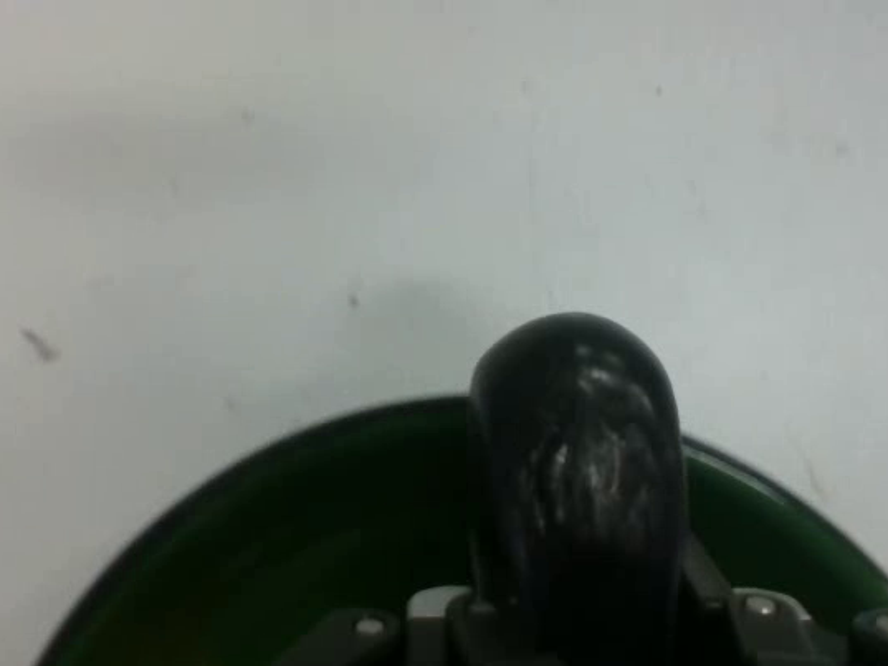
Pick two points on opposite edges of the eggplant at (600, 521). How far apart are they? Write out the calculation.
True size ≈ 2.9 cm
Opposite edges: (497, 531), (686, 514)
Size in pixels = √((686 − 497)² + (531 − 514)²) = 190 px
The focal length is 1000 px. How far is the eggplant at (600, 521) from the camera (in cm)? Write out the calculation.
Distance from the camera = focal length × true size / size in pixels = 1000 × 2.9 / 190 = 15.3 cm
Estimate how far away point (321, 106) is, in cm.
28.8
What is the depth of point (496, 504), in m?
0.15
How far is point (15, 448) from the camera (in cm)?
26.1
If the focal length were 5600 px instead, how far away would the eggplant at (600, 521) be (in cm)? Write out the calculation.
Distance from the camera = focal length × true size / size in pixels = 5600 × 2.9 / 190 = 85.5 cm
